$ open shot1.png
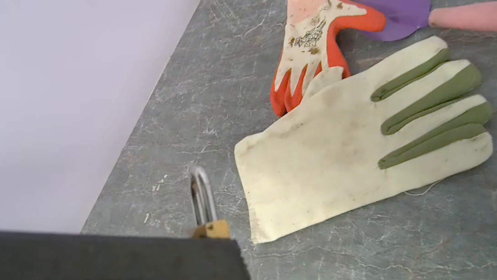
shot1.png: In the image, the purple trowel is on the right.
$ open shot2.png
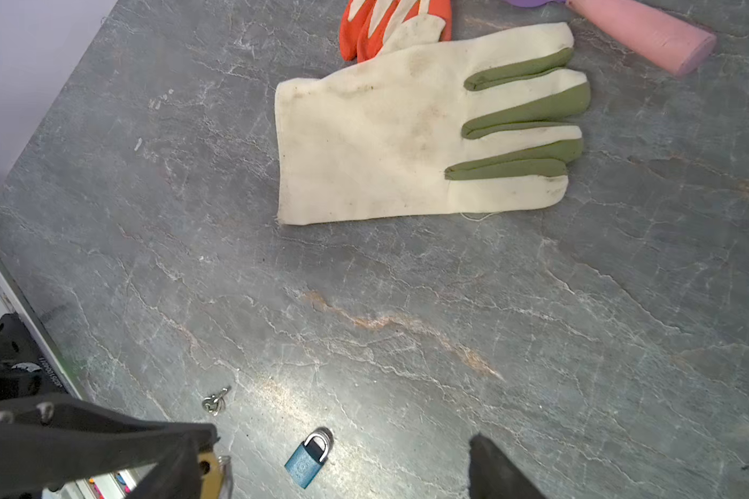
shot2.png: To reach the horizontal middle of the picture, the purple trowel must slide left.
